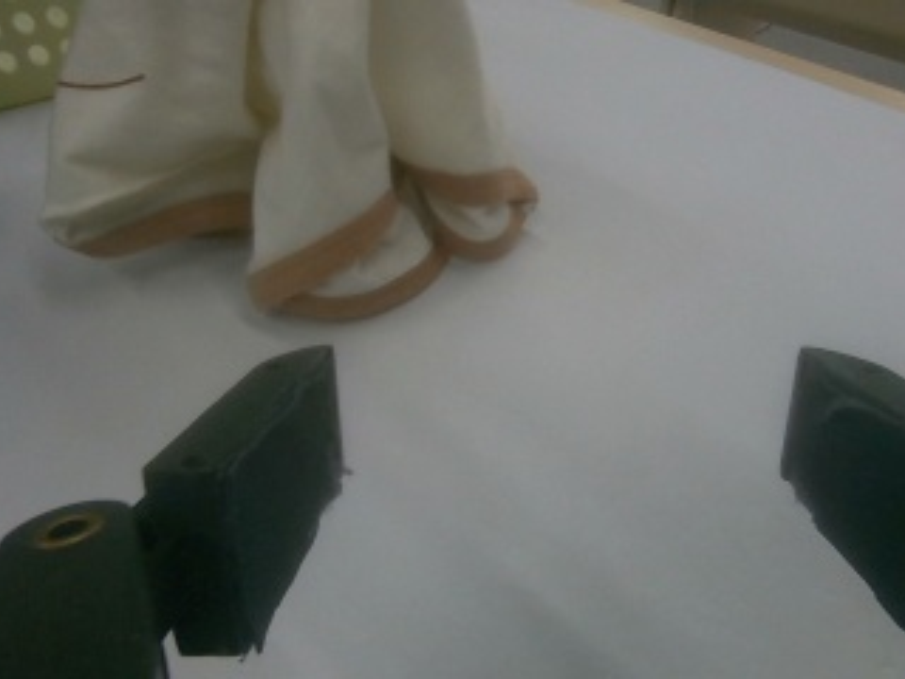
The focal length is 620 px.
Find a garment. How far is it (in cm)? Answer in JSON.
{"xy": [264, 117], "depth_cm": 19.3}
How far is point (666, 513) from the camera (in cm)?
17.0
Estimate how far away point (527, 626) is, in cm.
14.6
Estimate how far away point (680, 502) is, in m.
0.17
